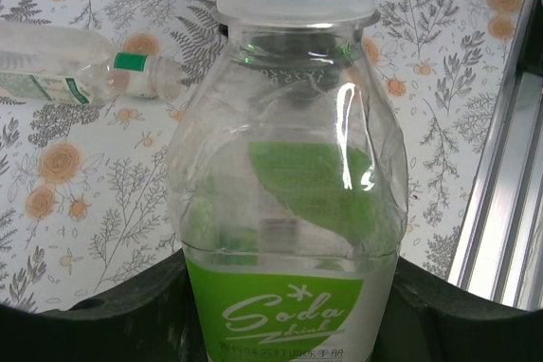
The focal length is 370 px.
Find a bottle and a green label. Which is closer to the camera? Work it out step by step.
Bottle: at (36, 62), depth ≈ 33.3 cm
Green label: at (262, 320), depth ≈ 8.7 cm
Compare the depths: 8.7 < 33.3
Closer to the camera: green label
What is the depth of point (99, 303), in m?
0.073
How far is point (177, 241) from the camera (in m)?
0.338
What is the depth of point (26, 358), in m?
0.040
